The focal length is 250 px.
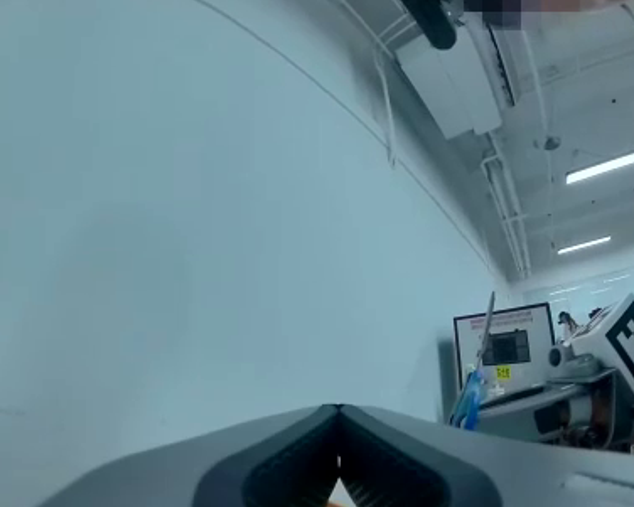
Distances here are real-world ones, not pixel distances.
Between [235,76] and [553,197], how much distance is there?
17.859ft

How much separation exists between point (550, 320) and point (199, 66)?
1.465m

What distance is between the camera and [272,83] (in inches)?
30.61

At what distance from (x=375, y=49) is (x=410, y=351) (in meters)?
1.921

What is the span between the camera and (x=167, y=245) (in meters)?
0.425

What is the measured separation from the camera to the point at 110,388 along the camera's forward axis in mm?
289

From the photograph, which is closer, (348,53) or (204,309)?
(204,309)

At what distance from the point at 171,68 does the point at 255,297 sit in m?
0.594

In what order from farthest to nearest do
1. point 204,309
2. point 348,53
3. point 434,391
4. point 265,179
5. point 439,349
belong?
point 348,53, point 439,349, point 434,391, point 265,179, point 204,309

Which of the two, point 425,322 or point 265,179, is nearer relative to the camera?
point 265,179

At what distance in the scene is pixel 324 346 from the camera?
0.609 meters

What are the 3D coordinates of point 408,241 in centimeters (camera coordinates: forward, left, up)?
(116.6, -43.5, 6.1)

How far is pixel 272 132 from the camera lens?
2.327 ft

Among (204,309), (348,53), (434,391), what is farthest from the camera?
(348,53)

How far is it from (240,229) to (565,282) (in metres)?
7.052

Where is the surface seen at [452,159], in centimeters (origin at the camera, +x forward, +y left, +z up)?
(293.0, -170.2, 123.9)

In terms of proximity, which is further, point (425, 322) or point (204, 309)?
point (425, 322)

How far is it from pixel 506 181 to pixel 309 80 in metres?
2.517

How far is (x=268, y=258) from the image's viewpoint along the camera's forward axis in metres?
0.573

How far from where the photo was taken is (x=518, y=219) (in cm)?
295.1

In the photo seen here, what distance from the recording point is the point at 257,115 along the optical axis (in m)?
0.685

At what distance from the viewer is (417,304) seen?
3.464ft

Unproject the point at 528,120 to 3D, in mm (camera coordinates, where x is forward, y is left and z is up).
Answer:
(2455, -2609, 1762)
